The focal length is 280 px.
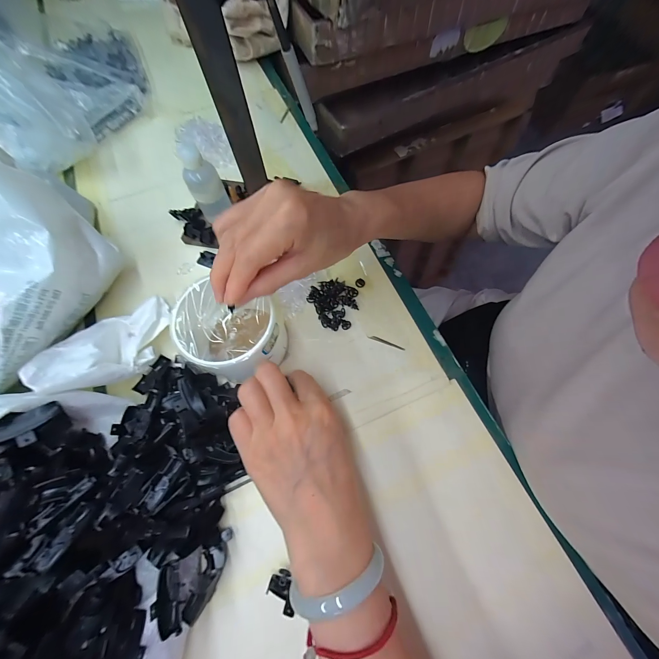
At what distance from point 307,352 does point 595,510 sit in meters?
0.242

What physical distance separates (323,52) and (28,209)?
47.0 cm

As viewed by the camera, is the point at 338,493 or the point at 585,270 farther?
the point at 585,270

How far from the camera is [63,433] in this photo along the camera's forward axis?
8.76 inches

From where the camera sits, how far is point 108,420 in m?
0.241

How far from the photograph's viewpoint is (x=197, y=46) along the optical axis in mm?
179

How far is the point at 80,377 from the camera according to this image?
231mm

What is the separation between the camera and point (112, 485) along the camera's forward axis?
199mm

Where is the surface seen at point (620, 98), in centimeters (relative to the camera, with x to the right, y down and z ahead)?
(160.6, -127.7, 152.9)

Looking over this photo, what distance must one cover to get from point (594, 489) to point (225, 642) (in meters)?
0.287

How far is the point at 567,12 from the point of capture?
0.576m

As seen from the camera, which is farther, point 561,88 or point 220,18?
point 561,88

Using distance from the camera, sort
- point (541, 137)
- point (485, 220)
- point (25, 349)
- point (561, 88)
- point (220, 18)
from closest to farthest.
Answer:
point (220, 18) < point (25, 349) < point (485, 220) < point (561, 88) < point (541, 137)

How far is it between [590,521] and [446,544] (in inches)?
4.06

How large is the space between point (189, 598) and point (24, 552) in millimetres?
111

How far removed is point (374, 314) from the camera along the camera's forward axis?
1.007ft

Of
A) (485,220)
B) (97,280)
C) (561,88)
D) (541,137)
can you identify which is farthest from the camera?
(541,137)

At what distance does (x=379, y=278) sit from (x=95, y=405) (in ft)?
0.967

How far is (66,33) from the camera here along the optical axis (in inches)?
17.47

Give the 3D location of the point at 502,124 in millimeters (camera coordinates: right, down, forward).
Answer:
(444, -527, 713)

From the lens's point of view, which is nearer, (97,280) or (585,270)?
(585,270)

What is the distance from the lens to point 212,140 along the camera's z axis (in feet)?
1.299

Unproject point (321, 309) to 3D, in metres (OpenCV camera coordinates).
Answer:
(-0.009, -0.022, 0.304)
